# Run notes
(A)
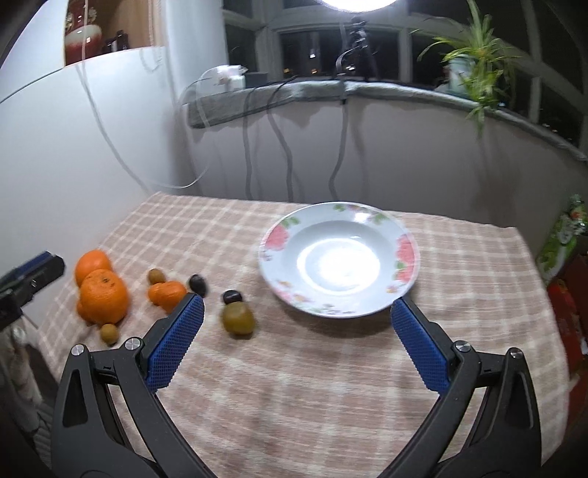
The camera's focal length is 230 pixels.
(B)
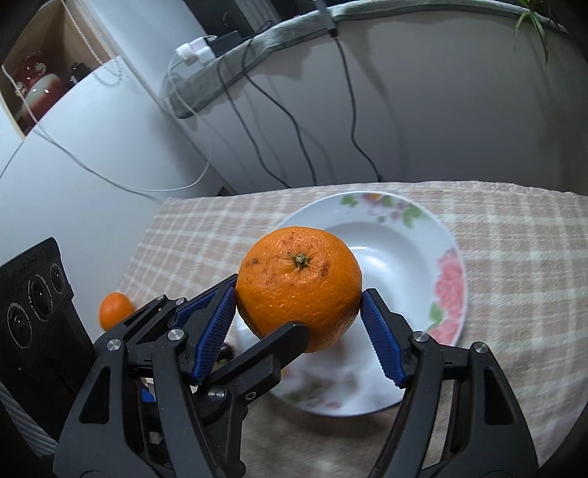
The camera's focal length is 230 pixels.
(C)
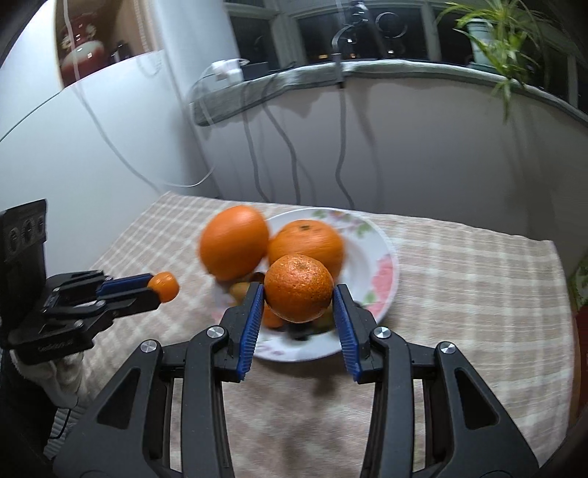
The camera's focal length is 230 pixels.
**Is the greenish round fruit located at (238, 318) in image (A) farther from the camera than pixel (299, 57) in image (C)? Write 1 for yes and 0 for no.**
0

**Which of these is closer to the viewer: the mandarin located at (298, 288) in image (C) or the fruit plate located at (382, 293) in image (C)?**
the mandarin

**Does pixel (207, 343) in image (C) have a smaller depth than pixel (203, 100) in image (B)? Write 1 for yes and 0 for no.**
1

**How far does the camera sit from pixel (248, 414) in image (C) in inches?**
5.4 inches

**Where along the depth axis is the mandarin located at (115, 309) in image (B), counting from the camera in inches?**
10.1 inches

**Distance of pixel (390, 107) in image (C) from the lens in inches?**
13.0 inches

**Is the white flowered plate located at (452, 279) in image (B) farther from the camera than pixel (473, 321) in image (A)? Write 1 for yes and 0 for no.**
0

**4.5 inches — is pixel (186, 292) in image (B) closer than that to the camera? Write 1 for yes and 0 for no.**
0

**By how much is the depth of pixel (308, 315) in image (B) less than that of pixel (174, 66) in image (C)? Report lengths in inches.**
13.3 inches

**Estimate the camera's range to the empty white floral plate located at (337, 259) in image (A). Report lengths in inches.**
10.7 inches

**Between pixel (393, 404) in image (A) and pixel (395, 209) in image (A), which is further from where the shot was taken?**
pixel (395, 209) in image (A)

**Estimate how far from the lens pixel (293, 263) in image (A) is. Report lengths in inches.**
10.4 inches

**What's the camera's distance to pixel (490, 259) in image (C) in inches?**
7.4 inches

